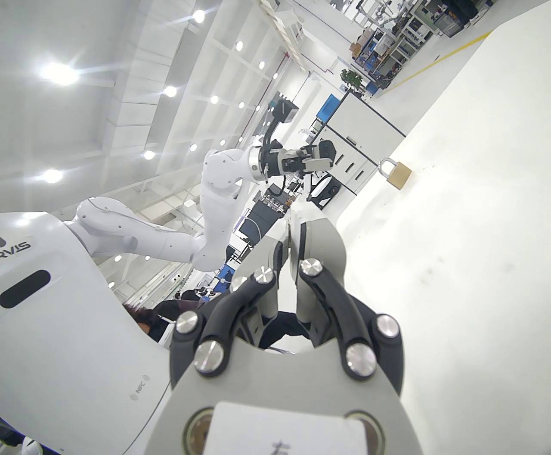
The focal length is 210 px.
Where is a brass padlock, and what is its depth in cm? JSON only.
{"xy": [398, 176], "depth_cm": 39.6}
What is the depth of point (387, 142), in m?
2.051
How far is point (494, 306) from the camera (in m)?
0.159
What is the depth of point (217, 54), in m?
3.788
